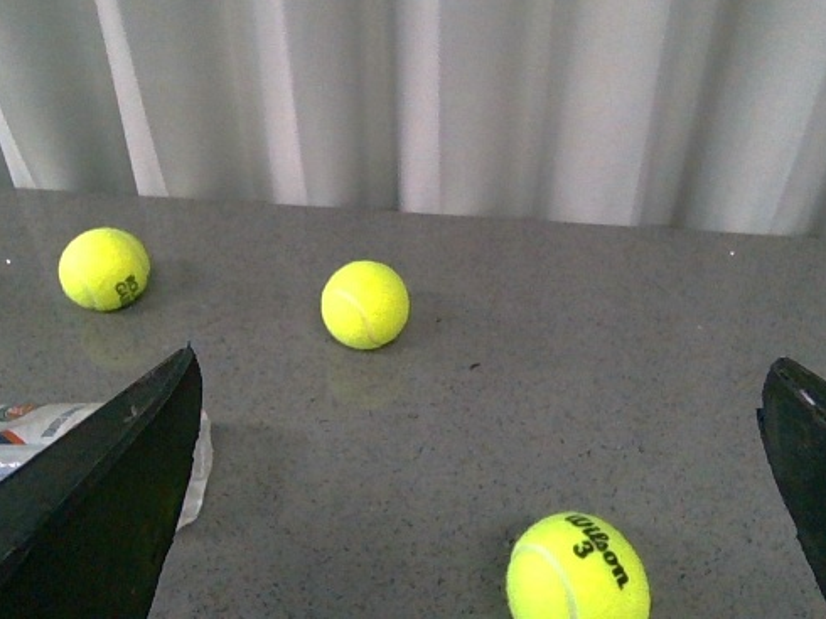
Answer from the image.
Would you say the tennis ball near (x=573, y=569) is left or right of the gripper?

Right

Along the approach direction, how far is the tennis ball near (x=573, y=569) past the fingertips? A rough figure will do.

Around 11cm

To point directly at the tennis ball near (x=573, y=569), which way does the arm need to shift in the wrist camera view, upward or downward?

Down

